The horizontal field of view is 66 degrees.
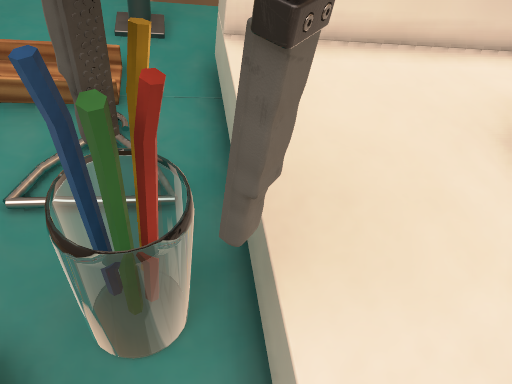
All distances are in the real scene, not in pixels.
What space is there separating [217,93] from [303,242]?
0.297 meters

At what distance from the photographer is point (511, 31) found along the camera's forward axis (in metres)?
0.511

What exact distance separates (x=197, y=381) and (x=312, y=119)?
24.2 cm

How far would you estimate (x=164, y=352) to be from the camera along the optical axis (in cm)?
29.2

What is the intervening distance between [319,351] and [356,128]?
0.218m

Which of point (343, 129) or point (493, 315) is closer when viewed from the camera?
point (493, 315)

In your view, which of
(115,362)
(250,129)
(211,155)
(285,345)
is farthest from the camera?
(211,155)

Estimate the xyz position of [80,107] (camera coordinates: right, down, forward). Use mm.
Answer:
(-56, -27, 127)

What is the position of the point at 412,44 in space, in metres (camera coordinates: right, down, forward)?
(0.199, -0.188, 0.502)

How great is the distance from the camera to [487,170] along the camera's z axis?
1.181ft

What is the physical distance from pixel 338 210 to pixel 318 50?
0.239 meters

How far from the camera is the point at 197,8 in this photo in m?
0.657

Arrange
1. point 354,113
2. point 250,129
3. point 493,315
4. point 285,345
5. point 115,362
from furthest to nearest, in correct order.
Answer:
point 354,113 > point 115,362 > point 493,315 > point 285,345 > point 250,129

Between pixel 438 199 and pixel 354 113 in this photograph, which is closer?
pixel 438 199

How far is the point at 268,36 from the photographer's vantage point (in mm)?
97

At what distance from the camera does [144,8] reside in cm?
55.8

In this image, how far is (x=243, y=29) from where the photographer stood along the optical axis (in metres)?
0.451

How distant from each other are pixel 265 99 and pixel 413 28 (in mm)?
453

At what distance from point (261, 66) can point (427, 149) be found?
30.5 cm

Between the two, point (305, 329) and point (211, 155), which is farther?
point (211, 155)

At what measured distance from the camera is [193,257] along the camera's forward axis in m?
0.347

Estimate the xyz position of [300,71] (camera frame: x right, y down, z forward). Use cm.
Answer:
(1.3, -3.5, 11.3)

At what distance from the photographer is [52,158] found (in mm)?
385
